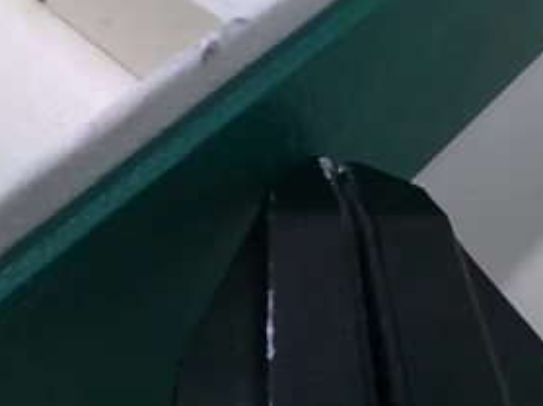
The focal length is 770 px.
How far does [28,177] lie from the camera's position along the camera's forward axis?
0.068 m

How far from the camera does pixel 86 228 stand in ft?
0.238

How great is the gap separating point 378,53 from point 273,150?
0.065ft

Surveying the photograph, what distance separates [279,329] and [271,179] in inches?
1.17

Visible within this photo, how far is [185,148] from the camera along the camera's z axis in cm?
7.7

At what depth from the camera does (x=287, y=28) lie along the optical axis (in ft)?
0.271

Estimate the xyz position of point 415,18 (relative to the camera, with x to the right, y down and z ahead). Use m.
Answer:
(0.019, -0.024, 0.098)

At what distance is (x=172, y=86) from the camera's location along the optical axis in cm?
7.5

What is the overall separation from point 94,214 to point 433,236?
0.034 metres

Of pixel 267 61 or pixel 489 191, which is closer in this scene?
pixel 267 61

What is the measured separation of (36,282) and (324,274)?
2.6 centimetres

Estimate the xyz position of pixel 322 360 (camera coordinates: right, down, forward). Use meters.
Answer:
(0.004, 0.013, 0.063)

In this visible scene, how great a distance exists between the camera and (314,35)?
85 millimetres

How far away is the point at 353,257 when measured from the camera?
7.6 centimetres

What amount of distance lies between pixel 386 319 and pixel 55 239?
1.22 inches

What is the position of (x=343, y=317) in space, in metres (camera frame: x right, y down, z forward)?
(0.006, 0.010, 0.067)

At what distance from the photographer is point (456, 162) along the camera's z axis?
14.6cm

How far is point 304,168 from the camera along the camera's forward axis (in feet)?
0.315

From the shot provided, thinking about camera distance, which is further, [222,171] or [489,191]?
[489,191]
